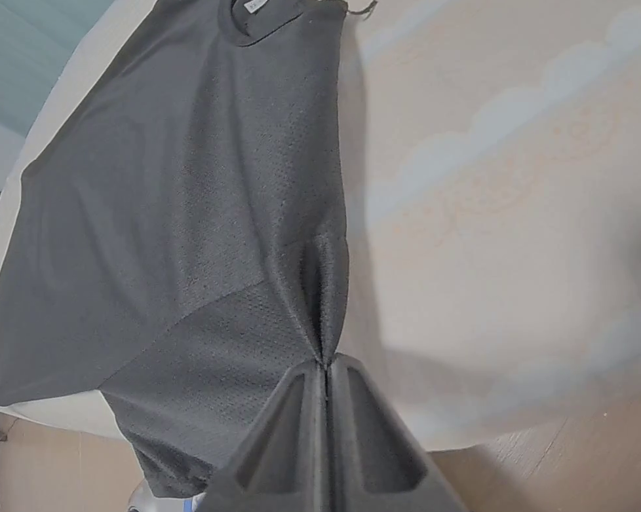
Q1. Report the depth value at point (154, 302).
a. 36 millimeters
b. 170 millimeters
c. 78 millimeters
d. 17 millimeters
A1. b

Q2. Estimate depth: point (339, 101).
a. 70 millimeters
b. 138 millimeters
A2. b

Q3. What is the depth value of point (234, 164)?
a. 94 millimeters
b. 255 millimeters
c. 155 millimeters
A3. c

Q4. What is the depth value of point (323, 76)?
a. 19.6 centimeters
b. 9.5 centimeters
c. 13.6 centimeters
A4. c

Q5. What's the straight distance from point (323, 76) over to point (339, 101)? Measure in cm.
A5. 1.4 centimeters

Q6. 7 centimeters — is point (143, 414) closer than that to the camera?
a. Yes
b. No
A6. b

